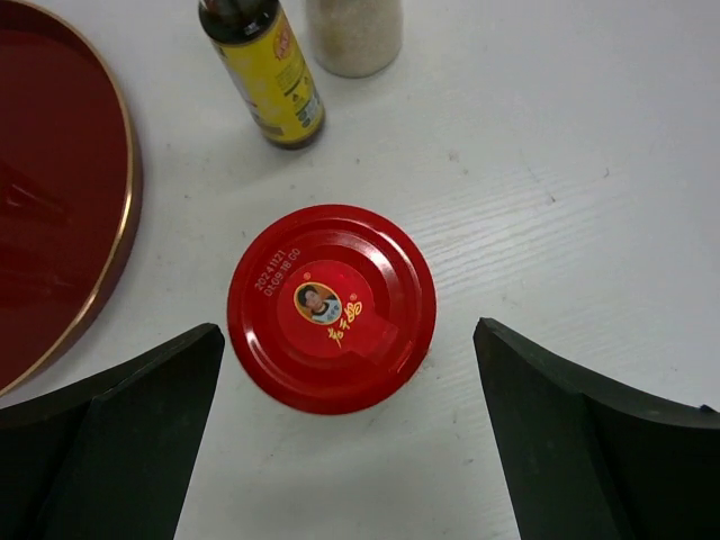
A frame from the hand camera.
I need the approach-axis distance from the fingertips to the yellow brown-capped bottle at (270, 72). Reply in plain English.
133 millimetres along the approach axis.
Relative to the gripper, how far over to the left or right is the yellow brown-capped bottle at (270, 72)? Reply in plain English.
About 39 millimetres to the left.
